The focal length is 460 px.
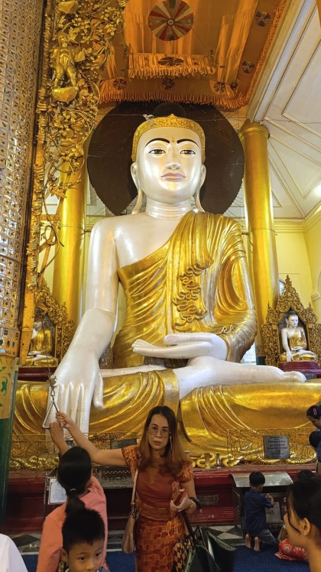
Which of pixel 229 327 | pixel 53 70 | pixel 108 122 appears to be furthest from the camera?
pixel 108 122

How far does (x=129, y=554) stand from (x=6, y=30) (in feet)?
8.05

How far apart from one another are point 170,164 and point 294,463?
3088 mm

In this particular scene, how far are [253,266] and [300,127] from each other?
2.26 m

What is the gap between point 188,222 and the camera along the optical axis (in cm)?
457

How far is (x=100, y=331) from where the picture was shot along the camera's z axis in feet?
11.8

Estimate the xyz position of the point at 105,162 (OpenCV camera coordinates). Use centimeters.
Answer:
(-64, -147, 538)

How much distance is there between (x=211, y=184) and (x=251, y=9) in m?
2.14

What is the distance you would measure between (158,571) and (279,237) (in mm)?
8134

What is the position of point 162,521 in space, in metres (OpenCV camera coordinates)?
(0.01, 0.70, 1.36)

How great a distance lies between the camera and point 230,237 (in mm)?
4551

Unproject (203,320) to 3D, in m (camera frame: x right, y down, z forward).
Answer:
(0.39, 0.32, 4.12)

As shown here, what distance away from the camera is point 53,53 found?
8.06 ft

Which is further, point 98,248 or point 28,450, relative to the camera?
point 98,248

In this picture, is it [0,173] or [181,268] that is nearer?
[0,173]

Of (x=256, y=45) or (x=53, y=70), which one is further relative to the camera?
(x=256, y=45)

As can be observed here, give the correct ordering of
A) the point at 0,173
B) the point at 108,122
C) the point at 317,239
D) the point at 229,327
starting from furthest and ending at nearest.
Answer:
the point at 317,239, the point at 108,122, the point at 229,327, the point at 0,173

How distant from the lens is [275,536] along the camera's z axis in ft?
6.68

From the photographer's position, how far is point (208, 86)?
646cm

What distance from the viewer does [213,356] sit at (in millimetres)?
3574

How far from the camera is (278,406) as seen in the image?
114 inches

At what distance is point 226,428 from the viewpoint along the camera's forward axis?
9.57 ft

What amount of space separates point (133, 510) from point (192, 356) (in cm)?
222
